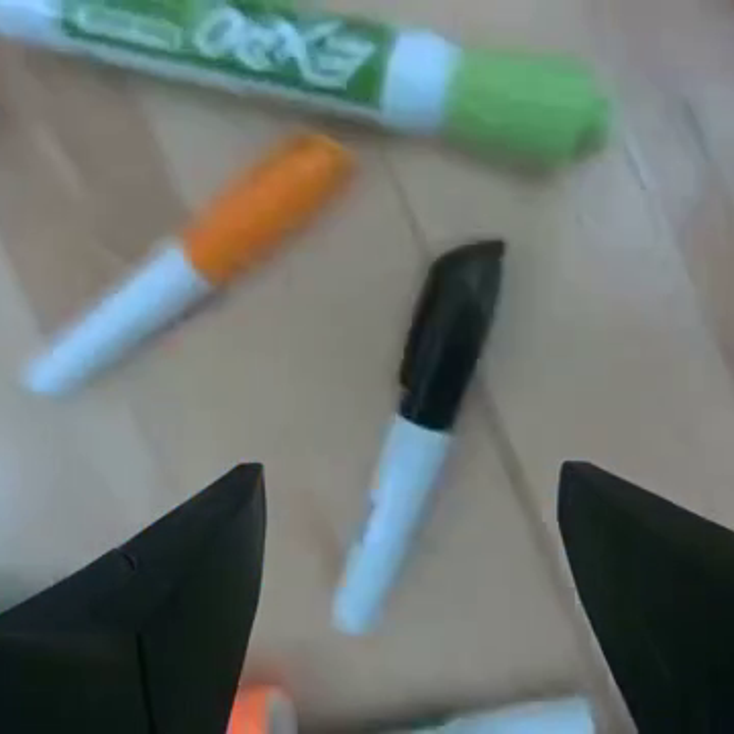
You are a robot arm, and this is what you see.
> Where do I need to move, side to side and up and down, to be pointing at the orange-capped marker at pixel (194, 257)? I need it in mm.
It needs 42 millimeters to the left and 30 millimeters up.
> Sideways move to line up with the black-capped marker at pixel (421, 416), please. I need it in mm.
Something like 4 millimeters to the right.
> gripper to the green marker at pixel (304, 58): go left or go right?
left
> How far does the camera sit from the black-capped marker at pixel (421, 416)? I need it in mm.
Roughly 131 millimeters.
> Range to the orange-capped marker at pixel (194, 257)? I need it in mm.
Close to 135 millimeters.
